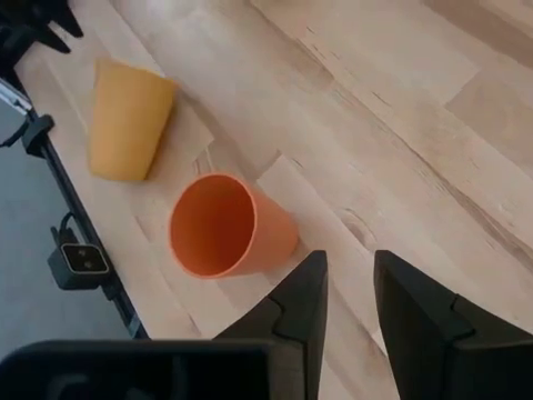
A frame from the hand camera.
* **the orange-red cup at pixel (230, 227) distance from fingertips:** 239mm
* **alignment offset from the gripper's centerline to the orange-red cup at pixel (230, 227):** left: 93mm, down: 81mm
